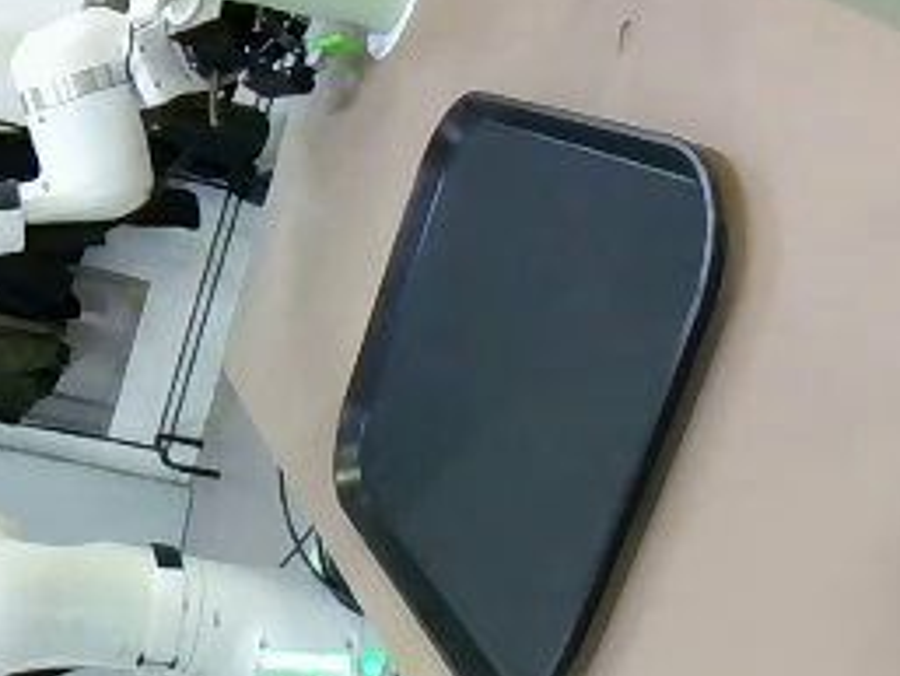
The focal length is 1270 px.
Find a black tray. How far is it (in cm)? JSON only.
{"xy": [555, 271], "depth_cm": 60.1}
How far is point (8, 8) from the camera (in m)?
3.926
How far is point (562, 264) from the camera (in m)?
0.597
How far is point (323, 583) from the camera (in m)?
1.127
